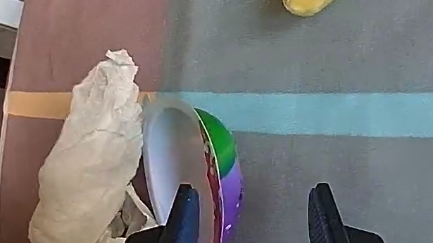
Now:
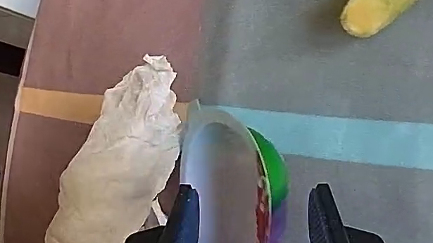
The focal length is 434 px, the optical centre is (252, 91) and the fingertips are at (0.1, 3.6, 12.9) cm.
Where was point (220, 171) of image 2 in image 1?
[177, 153]
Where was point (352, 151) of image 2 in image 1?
[304, 125]
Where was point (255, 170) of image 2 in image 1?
[203, 146]
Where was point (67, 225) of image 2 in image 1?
[48, 216]
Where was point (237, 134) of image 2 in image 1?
[188, 117]
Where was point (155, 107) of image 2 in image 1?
[121, 100]
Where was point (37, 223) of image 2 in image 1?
[22, 218]
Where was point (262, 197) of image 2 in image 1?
[212, 171]
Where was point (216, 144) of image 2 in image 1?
[173, 128]
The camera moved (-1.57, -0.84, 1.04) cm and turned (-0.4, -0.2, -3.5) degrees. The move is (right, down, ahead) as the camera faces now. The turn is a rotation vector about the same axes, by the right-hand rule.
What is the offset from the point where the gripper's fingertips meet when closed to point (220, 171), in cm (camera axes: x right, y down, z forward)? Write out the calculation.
Same point in image 1: (177, 153)
Lens distortion: small
Corrected for the turn = (177, 153) rotated by (0.4, 0.2, 3.5) degrees = (175, 145)
Disparity in x = 175 - 220 = -45 px
Pixels from centre = 175 - 252 = -77 px
Depth = (focal length × move right - pixels from centre × move ahead) / disparity = (434 × (-1.57) - (-77) × 1.04) / (-45) = (-681.38 - (-80.08)) / (-45) = -601.3 / (-45) = 13.4 cm
Right of the camera = (x - centre x) × depth / focal length = (220 - 252) × 13.4 / 434 = -1.0 cm
Down from the camera = (y - centre y) × depth / focal length = (171 - 91) × 13.4 / 434 = 2.5 cm
From the fingertips = (right, down, depth) - fingertips = (-1.0, 2.5, 13.4) - (0.1, 3.6, 12.9) = (-1.1, -1.1, 0.5) cm
Is that point where the fingertips would close? maybe
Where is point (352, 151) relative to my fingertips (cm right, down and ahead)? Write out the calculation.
Same point in image 1: (304, 125)
Lens distortion: small
Corrected for the turn = (304, 125) rotated by (0.4, 0.2, 3.5) degrees = (303, 125)
Disparity in x = 303 - 352 = -49 px
Pixels from centre = 303 - 252 = 51 px
Depth = (focal length × move right - pixels from centre × move ahead) / disparity = (434 × (-1.57) - 51 × 1.04) / (-49) = (-681.38 - 53.04) / (-49) = -734.42 / (-49) = 15.0 cm
Right of the camera = (x - centre x) × depth / focal length = (352 - 252) × 15.0 / 434 = 3.5 cm
Down from the camera = (y - centre y) × depth / focal length = (151 - 91) × 15.0 / 434 = 2.1 cm
From the fingertips = (right, down, depth) - fingertips = (3.5, 2.1, 15.0) - (0.1, 3.6, 12.9) = (3.4, -1.5, 2.1) cm
Is that point where the fingertips would close? no
